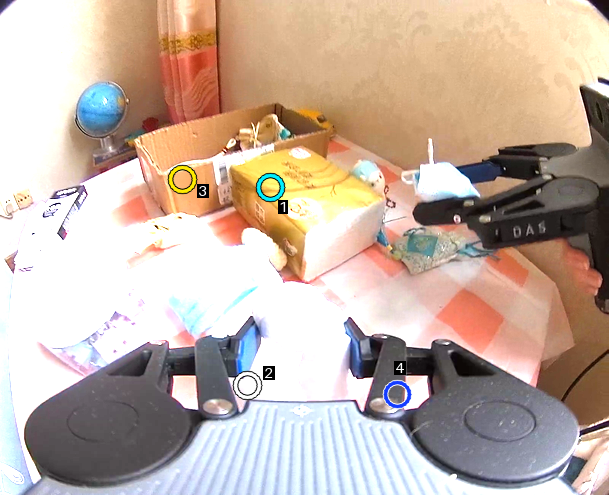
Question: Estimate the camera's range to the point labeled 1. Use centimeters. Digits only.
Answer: 24.5

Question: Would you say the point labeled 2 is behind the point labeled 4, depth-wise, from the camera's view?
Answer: yes

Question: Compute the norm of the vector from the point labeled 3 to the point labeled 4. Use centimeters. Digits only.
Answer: 26.5

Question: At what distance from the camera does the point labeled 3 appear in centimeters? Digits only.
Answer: 25.8

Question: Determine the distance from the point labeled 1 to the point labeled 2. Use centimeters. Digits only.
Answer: 16.5

